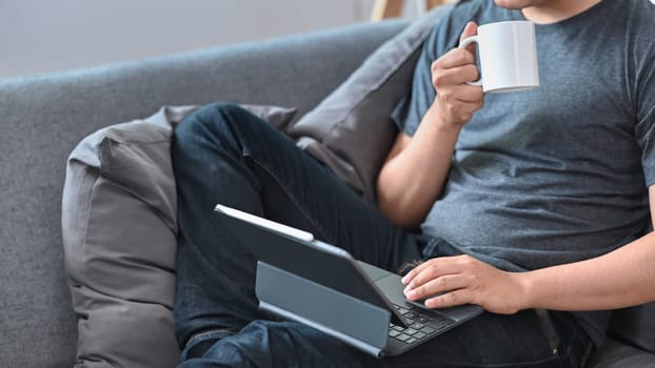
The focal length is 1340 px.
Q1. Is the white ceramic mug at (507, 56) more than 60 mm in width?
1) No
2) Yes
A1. 2

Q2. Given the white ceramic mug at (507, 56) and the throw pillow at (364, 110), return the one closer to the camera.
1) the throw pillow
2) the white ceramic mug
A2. 2

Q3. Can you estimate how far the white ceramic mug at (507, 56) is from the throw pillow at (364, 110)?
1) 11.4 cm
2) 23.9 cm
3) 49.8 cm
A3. 3

